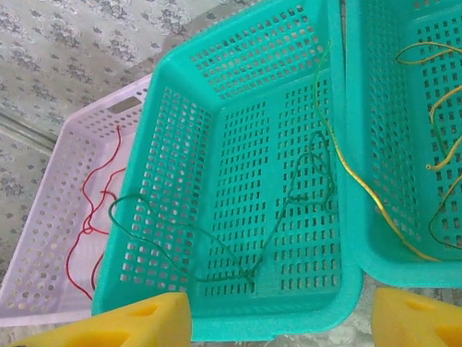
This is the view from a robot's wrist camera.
Q1. Is the gripper lined up with the teal basket @ (230,120) to within 2 in? (yes/no)
A1. No.

Q2. How much further along its pointing direction must the tool tip go to reach the level of the teal basket @ (230,120)? (Unit: inches) Digits only.
A2. 16.7

